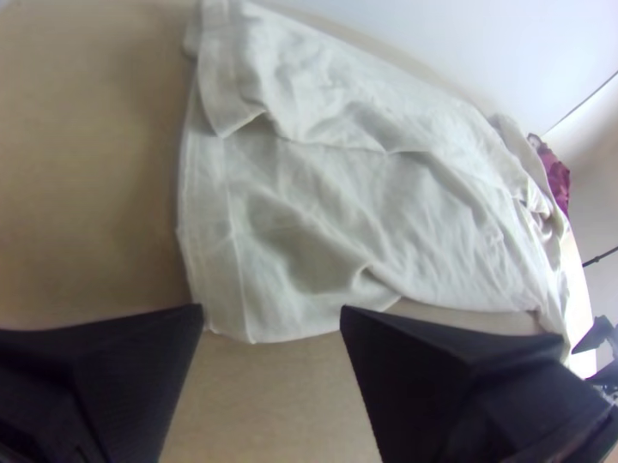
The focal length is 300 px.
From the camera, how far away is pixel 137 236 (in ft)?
0.394

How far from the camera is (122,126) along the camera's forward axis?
0.136 m

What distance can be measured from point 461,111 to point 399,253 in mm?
263

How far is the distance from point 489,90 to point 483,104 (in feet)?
0.707

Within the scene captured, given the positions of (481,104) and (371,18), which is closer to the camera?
(371,18)

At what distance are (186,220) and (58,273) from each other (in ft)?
0.218

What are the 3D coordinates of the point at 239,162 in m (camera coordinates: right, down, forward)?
(-0.037, -0.038, 0.155)

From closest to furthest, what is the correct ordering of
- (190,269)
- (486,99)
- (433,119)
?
(190,269) < (433,119) < (486,99)

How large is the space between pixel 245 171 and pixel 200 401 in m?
0.116

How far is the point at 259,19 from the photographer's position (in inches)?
7.42

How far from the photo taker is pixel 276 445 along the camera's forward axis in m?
0.111

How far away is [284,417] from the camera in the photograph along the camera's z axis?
118 millimetres

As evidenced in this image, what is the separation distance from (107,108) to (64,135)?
0.032m

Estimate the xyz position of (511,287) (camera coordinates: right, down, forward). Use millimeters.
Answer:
(221, 58, 260)

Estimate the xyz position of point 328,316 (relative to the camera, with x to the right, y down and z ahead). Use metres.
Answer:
(0.010, 0.042, 0.143)

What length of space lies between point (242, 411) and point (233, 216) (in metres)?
0.091

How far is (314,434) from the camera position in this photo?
0.121m

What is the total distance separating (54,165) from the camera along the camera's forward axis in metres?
0.109

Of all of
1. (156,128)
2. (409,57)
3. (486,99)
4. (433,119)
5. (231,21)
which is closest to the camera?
(156,128)

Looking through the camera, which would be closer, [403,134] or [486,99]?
[403,134]

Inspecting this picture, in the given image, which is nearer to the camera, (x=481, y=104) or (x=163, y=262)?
(x=163, y=262)

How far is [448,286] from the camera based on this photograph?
205 millimetres

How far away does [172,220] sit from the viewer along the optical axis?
0.132m
